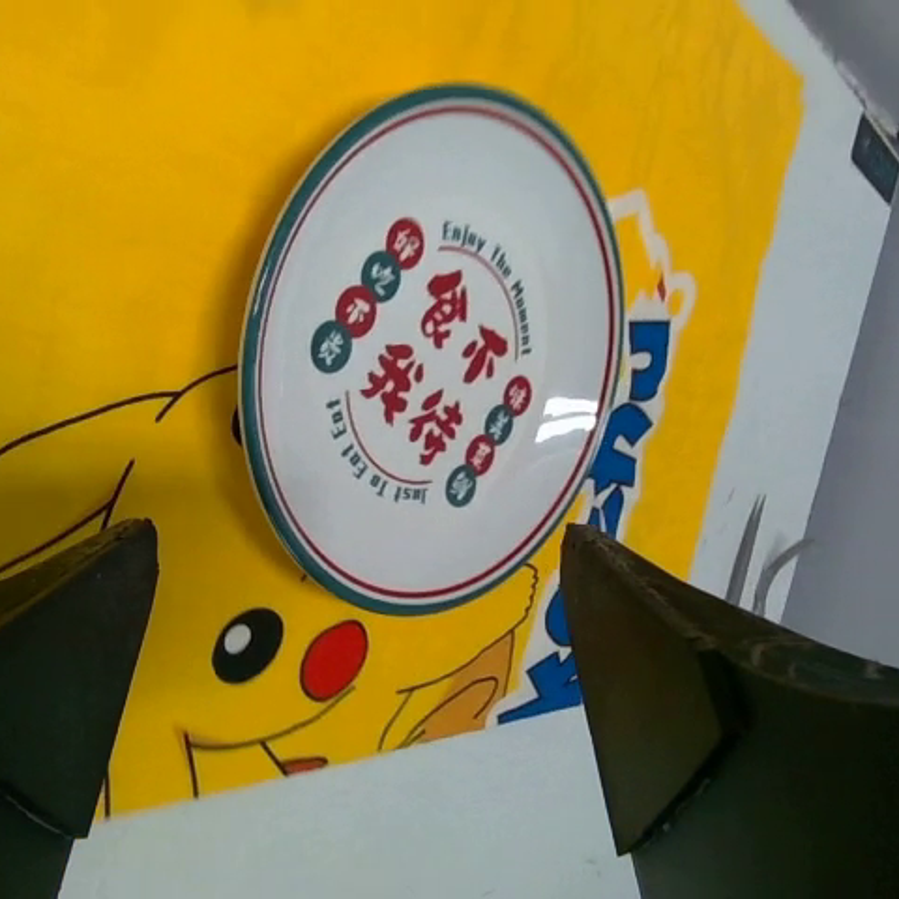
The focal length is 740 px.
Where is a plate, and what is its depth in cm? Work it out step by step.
Position in the image: (435, 319)
Edges: (349, 599), (511, 97)
Size in the image = √((511 − 349)² + (599 − 97)²) = 527 px
Actual size ≈ 19.6 cm
Depth = focal length × actual size / size in the image = 740 × 19.6 / 527 = 27.5 cm
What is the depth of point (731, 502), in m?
0.513
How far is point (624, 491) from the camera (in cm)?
41.6
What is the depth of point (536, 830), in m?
0.441
